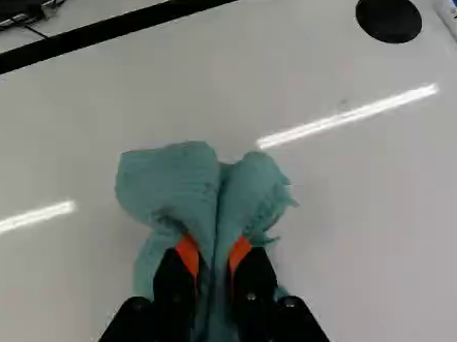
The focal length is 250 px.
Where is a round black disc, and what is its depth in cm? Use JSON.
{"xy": [389, 17], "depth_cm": 32.6}
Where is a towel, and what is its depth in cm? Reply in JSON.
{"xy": [170, 185], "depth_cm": 14.3}
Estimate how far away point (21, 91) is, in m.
0.309
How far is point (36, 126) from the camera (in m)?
0.298
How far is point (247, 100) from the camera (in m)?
0.303
